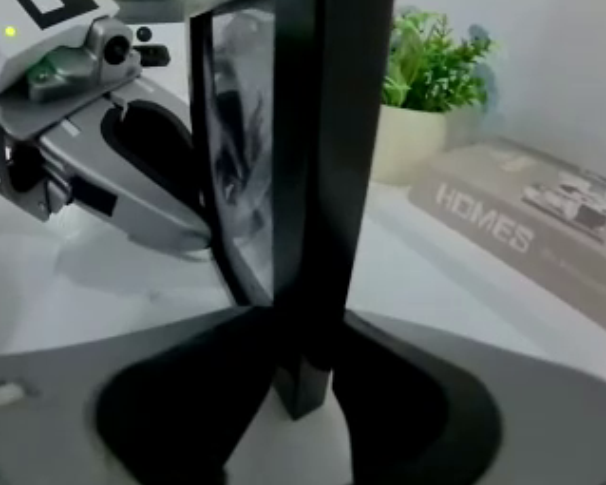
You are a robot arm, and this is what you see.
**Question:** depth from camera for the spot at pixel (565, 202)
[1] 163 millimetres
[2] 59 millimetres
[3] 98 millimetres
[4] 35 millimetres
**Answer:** 1

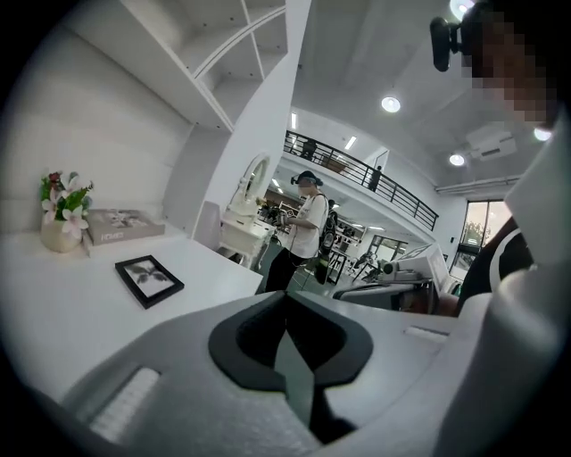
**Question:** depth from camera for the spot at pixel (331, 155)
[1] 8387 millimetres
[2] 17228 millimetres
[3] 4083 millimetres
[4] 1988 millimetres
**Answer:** 3

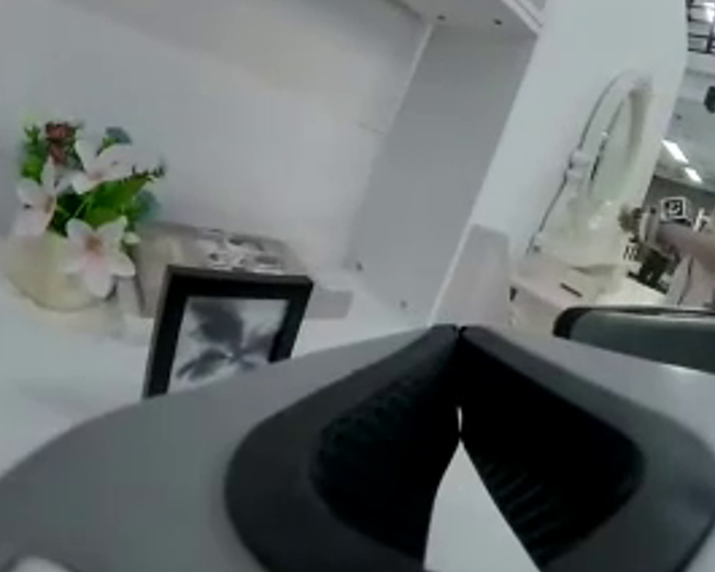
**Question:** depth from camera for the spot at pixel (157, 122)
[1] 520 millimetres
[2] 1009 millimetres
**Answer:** 1

